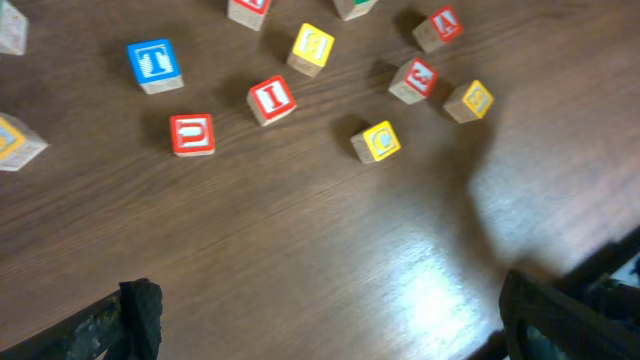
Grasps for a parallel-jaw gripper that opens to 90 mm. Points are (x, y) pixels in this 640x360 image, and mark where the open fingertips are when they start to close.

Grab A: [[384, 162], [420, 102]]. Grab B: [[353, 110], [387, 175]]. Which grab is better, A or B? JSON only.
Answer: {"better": "B", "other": "slips"}

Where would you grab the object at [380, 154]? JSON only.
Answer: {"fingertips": [[354, 116], [385, 171]]}

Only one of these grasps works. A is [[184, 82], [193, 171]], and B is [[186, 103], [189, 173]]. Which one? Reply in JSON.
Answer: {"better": "B", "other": "blocked"}

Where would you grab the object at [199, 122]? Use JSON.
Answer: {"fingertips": [[161, 138], [226, 137]]}

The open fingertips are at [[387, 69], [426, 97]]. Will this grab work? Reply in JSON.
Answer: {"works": true}

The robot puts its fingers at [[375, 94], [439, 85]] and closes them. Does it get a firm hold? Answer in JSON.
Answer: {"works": true}

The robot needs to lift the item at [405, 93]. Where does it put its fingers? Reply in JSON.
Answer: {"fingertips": [[410, 53], [410, 115]]}

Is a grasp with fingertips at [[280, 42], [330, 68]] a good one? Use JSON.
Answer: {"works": true}

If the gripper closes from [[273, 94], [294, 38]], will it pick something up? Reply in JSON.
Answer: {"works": false, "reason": "finger_hits_object"}

